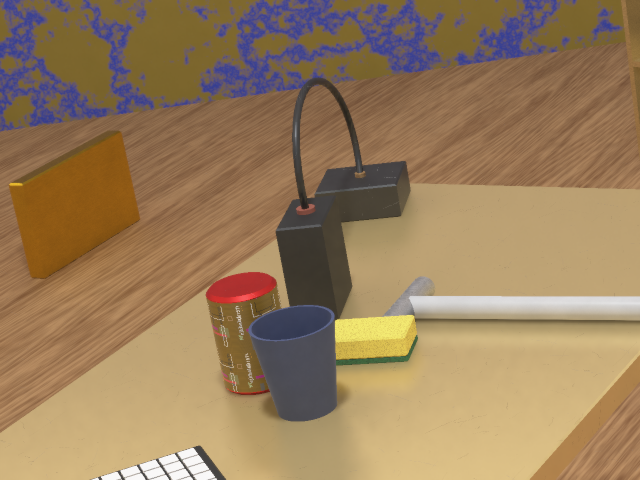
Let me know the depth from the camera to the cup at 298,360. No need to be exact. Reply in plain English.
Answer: The camera depth at the cup at 298,360 is 174cm.
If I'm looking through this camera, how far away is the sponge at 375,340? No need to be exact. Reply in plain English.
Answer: In camera coordinates, the sponge at 375,340 has a depth of 186cm.
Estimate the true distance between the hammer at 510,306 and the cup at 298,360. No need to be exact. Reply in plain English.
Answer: As the crow flies, the hammer at 510,306 to the cup at 298,360 is 28cm.
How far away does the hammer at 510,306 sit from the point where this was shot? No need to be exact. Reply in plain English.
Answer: From where the picture was taken, the hammer at 510,306 is about 190cm away.
